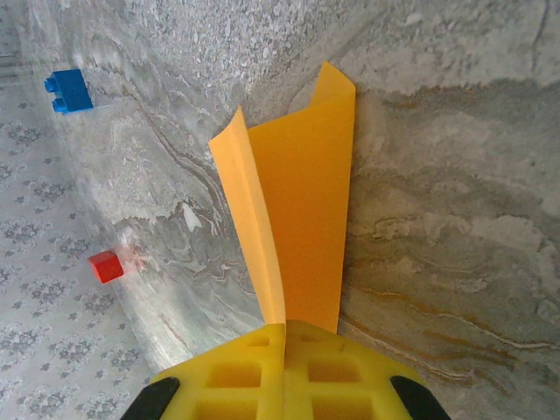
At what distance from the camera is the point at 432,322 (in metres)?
0.092

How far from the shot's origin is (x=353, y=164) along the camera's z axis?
9.4 centimetres

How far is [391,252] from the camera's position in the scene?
0.309 feet

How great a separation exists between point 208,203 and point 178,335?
0.229 meters

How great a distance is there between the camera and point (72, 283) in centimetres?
61.7

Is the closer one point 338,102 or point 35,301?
point 338,102

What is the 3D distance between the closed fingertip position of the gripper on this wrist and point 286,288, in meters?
0.021

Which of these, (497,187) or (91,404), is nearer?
(497,187)

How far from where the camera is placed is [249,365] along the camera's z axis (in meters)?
0.071

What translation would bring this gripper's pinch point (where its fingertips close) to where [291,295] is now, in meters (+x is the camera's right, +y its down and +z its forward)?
(0.002, -0.007, 0.019)

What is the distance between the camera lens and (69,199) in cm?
64.0

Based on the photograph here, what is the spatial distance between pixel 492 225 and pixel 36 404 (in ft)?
2.414

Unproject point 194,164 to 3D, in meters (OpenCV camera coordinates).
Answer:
(-0.043, -0.023, 0.172)

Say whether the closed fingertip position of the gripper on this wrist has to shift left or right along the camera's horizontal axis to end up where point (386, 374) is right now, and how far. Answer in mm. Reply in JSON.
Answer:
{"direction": "right", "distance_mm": 19}

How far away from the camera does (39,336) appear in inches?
22.79

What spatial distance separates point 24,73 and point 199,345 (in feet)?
1.744

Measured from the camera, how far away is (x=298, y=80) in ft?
0.321

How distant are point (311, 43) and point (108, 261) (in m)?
0.460

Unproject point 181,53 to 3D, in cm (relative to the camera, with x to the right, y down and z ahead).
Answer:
(-4.2, -6.6, 14.3)

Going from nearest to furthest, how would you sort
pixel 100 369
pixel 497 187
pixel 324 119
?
pixel 497 187 → pixel 324 119 → pixel 100 369

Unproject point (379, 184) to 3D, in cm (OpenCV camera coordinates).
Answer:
(2.6, -0.7, 8.9)

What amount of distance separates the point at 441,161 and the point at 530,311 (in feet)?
0.120

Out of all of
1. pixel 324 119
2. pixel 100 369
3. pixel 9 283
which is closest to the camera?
pixel 324 119

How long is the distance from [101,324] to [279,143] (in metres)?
0.671

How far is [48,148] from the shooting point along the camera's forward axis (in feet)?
2.096

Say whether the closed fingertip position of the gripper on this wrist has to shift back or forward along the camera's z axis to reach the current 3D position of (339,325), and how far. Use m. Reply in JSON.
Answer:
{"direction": "forward", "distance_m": 0.032}

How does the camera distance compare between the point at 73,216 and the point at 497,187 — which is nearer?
the point at 497,187
